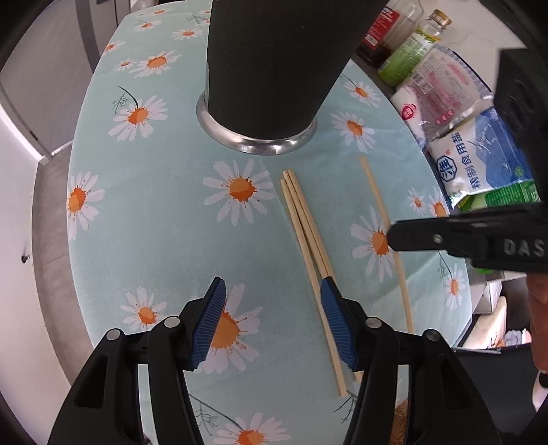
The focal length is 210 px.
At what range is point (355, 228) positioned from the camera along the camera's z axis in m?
0.18

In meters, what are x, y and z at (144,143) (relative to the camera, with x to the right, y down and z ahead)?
(-0.113, -0.074, 0.146)

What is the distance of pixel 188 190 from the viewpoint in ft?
0.48

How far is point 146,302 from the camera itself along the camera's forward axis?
119 millimetres

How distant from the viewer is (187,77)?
17.6 cm

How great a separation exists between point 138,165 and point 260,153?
10.3 centimetres

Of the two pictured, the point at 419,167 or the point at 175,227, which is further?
the point at 419,167

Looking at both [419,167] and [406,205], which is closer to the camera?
[406,205]

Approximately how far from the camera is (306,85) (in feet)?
0.37

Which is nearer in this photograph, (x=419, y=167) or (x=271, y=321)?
(x=271, y=321)

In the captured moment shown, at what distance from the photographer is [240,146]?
0.16 meters

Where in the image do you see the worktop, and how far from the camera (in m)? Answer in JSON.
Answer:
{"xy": [164, 212], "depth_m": 0.139}

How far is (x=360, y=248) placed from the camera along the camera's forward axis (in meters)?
0.17

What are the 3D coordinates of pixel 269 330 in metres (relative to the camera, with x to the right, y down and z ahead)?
(-0.004, 0.071, 0.137)

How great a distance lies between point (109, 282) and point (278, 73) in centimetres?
17.9

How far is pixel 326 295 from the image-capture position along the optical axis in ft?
0.36

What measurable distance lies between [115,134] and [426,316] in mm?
368

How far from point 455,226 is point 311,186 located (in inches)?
4.68
